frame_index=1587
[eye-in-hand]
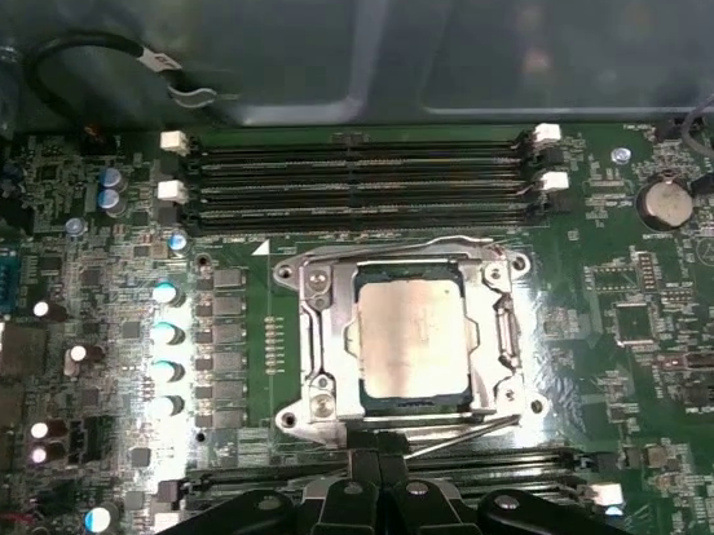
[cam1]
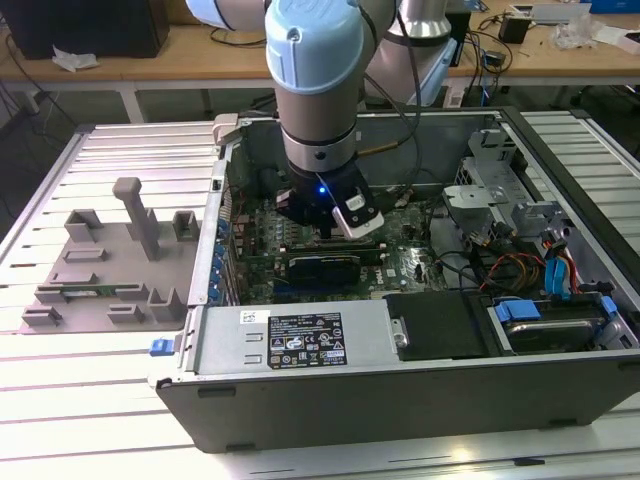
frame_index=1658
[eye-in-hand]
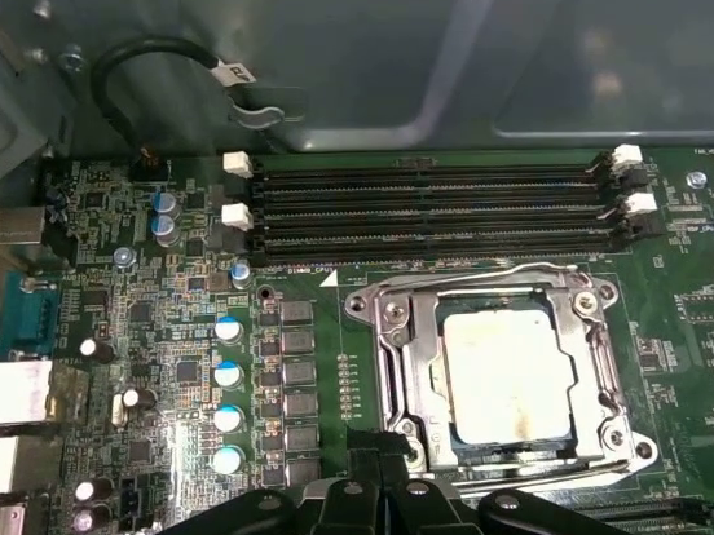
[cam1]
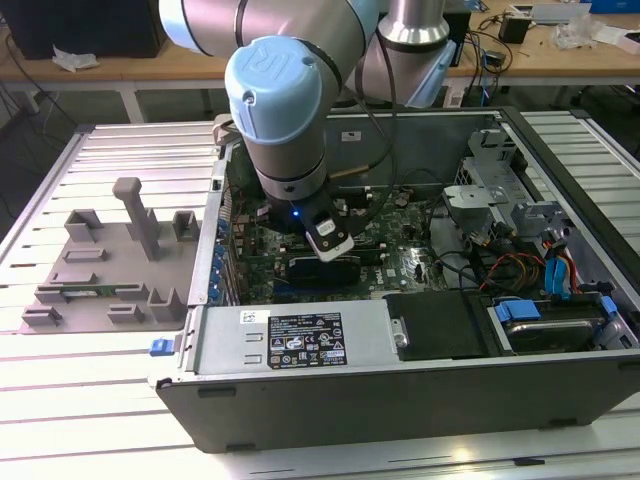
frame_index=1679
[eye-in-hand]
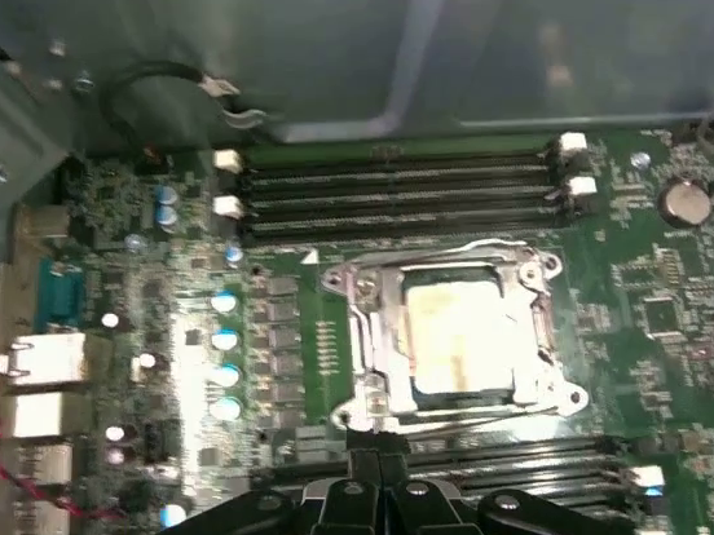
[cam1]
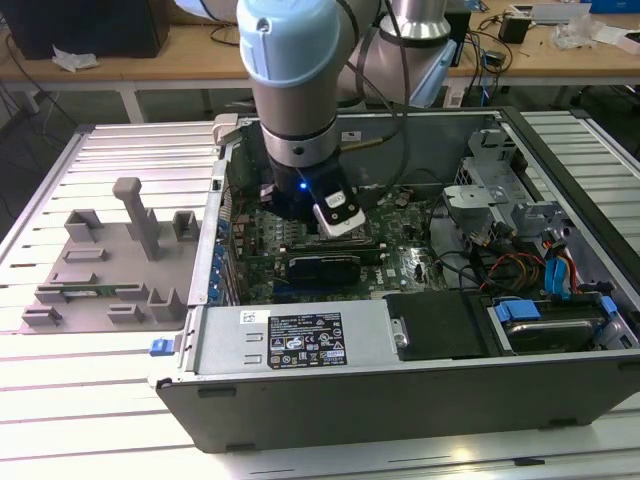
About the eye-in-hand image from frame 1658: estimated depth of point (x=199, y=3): 5.4 inches
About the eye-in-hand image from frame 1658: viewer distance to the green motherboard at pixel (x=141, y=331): 6.9 inches
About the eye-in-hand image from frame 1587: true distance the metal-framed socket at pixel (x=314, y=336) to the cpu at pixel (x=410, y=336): 1.4 inches
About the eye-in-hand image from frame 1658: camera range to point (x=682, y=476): 7.0 inches
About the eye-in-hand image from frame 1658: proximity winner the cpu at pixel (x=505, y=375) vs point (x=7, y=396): point (x=7, y=396)
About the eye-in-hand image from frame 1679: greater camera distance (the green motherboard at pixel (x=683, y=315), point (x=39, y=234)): the green motherboard at pixel (x=683, y=315)
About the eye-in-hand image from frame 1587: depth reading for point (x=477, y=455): 7.6 inches
